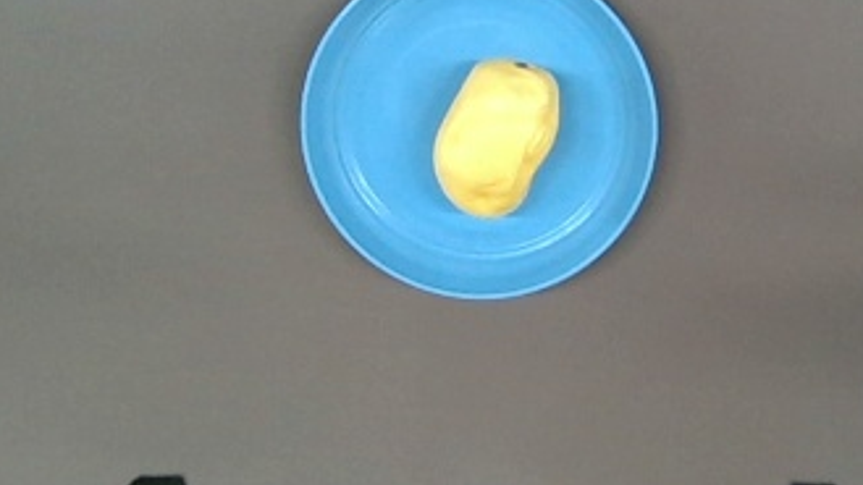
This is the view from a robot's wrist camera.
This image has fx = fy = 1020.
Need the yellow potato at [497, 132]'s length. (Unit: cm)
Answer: 8.8 centimetres
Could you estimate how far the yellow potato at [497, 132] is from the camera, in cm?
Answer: 54.0 centimetres
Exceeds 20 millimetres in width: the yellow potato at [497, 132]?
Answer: yes
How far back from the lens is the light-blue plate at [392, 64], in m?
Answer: 0.575 metres
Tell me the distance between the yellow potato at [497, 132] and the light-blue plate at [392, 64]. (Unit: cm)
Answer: 8.1 centimetres
